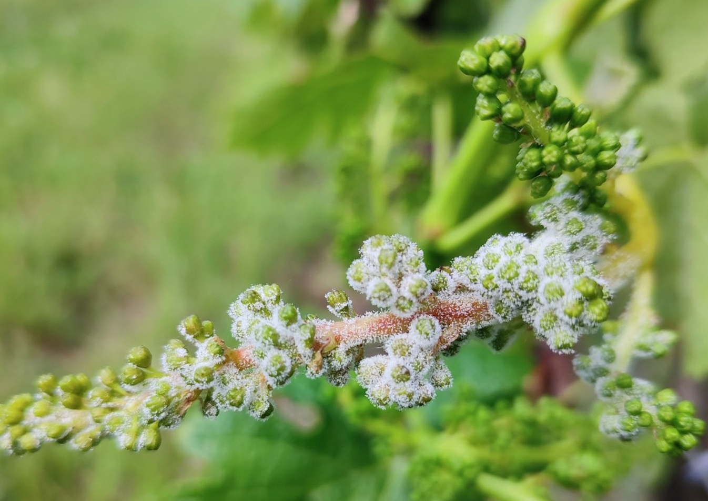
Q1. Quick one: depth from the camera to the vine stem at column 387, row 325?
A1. approximately 8.7 centimeters

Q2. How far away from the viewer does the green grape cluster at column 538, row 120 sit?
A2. approximately 8.9 centimeters

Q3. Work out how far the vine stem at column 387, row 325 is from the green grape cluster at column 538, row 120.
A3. approximately 2.6 centimeters

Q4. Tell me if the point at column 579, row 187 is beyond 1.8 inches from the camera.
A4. yes

